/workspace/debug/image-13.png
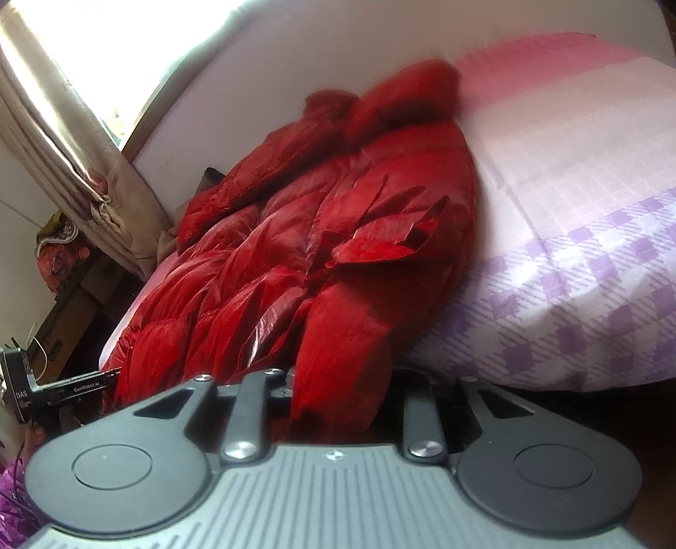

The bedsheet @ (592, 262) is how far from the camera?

around 9.5 cm

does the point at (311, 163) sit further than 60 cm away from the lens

no

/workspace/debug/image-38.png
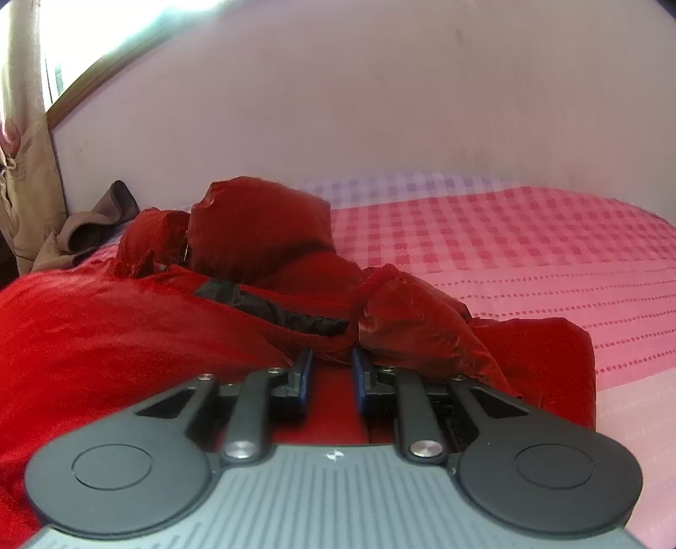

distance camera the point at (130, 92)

around 43.3 cm

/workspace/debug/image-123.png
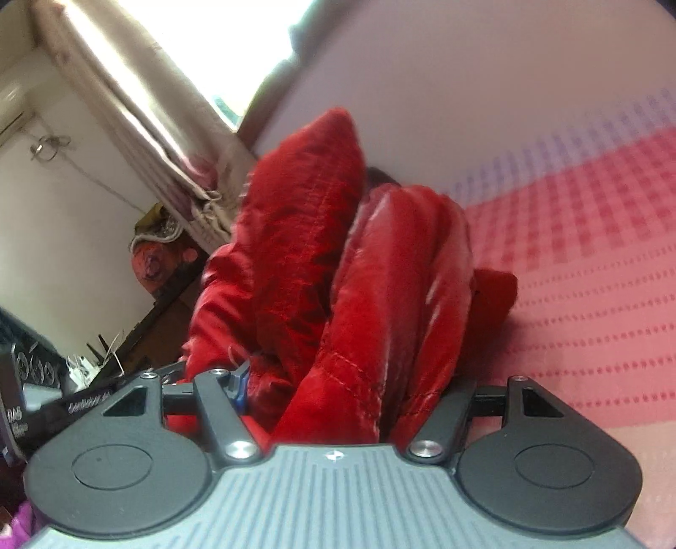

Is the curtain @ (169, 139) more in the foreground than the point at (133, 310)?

yes

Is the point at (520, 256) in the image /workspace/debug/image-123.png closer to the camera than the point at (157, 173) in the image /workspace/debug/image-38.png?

yes

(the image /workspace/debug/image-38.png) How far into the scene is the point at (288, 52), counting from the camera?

around 36.3 cm

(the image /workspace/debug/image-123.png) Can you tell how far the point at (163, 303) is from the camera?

around 104.6 cm

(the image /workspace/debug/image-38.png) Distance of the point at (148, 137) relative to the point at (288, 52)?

around 32.3 cm

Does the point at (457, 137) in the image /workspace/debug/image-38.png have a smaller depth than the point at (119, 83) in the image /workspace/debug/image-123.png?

yes

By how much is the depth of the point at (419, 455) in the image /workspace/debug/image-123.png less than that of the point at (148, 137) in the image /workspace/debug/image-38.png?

42.5 cm

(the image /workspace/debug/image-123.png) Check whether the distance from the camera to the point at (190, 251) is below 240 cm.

yes

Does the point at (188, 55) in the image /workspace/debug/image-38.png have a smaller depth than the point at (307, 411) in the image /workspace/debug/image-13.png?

no

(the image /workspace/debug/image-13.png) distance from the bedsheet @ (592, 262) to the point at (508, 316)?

around 4.3 cm

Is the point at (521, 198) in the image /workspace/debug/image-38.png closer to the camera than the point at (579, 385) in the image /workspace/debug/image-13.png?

no

